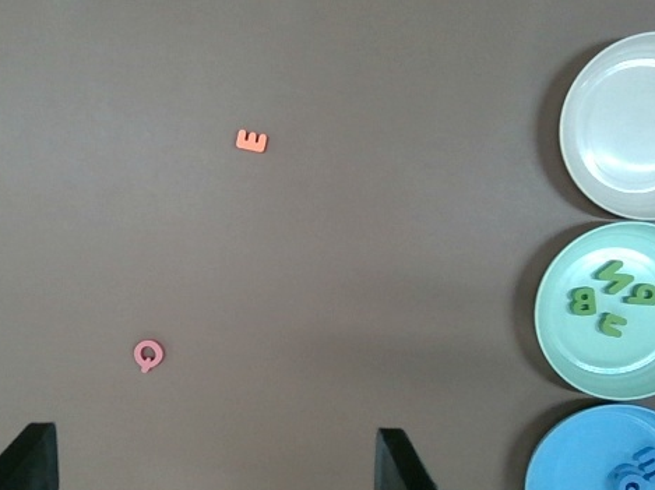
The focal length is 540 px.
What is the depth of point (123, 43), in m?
0.605
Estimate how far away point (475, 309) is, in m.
0.617
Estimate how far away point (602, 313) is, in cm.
60.6
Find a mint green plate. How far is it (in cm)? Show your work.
Location: (615, 299)
Opposite edges: (614, 224), (614, 398)
Apparent size = 398 - 224 = 174 px
Actual size ~ 19.5 cm
Depth = focal length * actual size / apparent size = 540 * 19.5 / 174 = 60.5 cm
